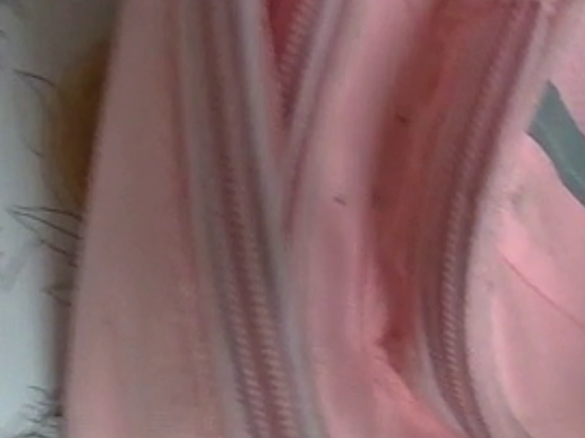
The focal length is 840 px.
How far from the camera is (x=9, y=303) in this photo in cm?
15.4

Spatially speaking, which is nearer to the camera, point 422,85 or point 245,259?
point 245,259

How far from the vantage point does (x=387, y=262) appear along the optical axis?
0.149 m

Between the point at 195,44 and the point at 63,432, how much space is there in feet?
0.282

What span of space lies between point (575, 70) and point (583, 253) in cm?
3.9

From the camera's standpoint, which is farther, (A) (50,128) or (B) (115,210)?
(A) (50,128)

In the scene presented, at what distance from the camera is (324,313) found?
14.3 cm

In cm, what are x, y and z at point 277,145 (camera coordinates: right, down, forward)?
(-0.2, -1.0, 12.0)

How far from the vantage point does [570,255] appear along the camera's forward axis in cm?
18.1

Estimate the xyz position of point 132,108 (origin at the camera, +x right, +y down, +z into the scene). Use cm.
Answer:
(-2.5, -1.7, 13.0)

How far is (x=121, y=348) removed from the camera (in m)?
0.138

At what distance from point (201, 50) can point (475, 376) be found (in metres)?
0.073

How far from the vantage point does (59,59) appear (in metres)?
0.158

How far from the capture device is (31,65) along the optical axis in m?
0.153

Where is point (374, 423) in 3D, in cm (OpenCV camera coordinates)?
(1.5, 3.9, 15.7)

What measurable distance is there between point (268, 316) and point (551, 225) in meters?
0.081

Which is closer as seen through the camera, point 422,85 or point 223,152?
point 223,152

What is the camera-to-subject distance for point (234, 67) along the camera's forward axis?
11.7cm

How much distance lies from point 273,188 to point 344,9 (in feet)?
0.112

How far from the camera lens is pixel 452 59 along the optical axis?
14.4 centimetres
